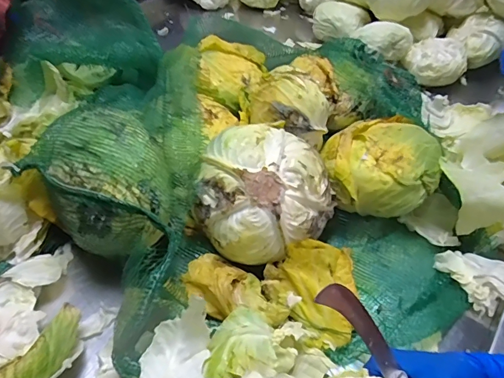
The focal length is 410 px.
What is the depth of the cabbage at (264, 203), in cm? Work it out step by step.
Endpoints: (195, 204), (335, 204)
Real size ≈ 18.9 cm
Size in the image = 335 − 195 = 140 px
Distance from the camera = focal length × real size ÷ size in the image = 410 × 18.9 ÷ 140 = 55.3 cm
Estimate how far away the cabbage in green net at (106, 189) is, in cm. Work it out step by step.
Endpoints: (64, 114), (151, 244)
Real size ≈ 20.5 cm
Size in the image = √((151 − 64)² + (244 − 114)²) = 156 px
Distance from the camera = focal length × real size ÷ size in the image = 410 × 20.5 ÷ 156 = 53.9 cm
